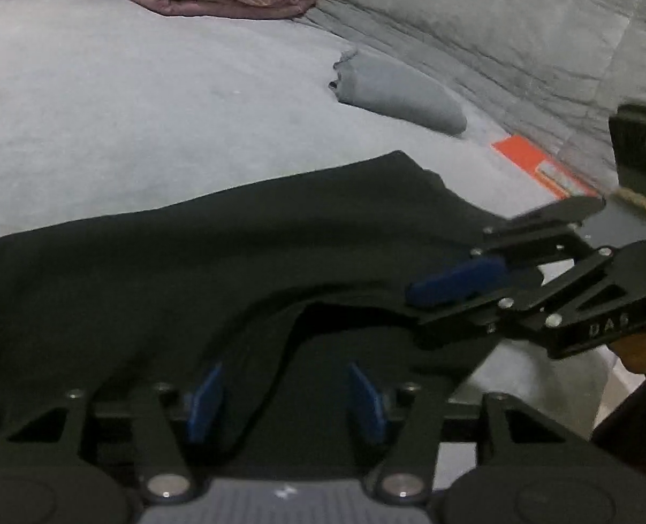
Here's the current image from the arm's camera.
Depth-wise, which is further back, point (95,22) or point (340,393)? point (95,22)
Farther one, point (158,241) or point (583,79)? point (583,79)
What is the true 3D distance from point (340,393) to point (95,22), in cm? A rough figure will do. 80
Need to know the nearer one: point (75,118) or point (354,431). point (354,431)
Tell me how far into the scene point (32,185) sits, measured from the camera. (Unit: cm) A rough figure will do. 22
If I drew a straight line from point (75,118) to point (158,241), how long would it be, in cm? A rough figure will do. 21
